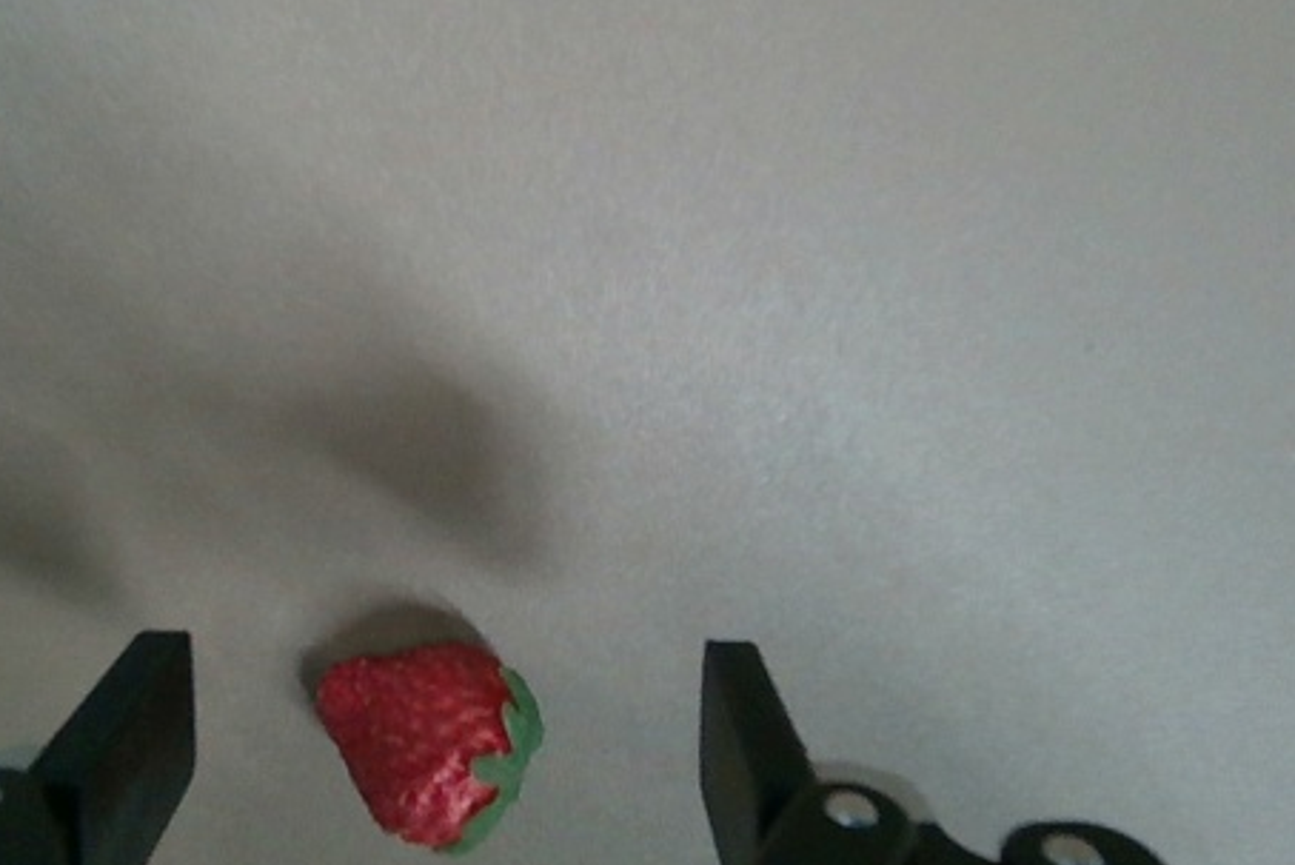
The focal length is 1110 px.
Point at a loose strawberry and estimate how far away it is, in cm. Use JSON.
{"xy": [426, 743], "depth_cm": 16.9}
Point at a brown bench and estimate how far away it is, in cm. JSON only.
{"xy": [737, 35], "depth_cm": 18.2}
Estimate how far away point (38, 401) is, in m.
0.173
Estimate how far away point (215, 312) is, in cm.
17.5
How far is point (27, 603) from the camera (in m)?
0.178
